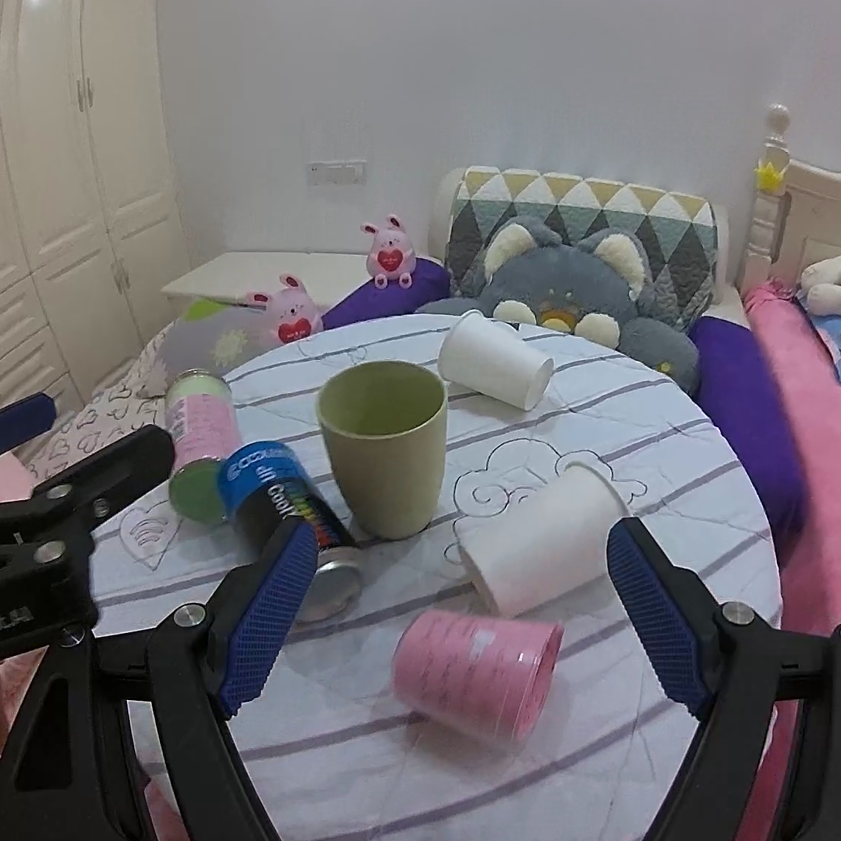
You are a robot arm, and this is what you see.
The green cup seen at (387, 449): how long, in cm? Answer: ~12.0 centimetres
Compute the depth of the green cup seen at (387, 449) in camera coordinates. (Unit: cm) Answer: ~24.2 centimetres
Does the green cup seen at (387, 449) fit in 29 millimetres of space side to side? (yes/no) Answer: No
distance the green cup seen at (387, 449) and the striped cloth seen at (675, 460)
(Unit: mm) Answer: ~243 millimetres
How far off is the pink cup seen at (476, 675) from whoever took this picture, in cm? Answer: ~17.0 centimetres
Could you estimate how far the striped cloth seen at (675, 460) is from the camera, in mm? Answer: ~347 millimetres
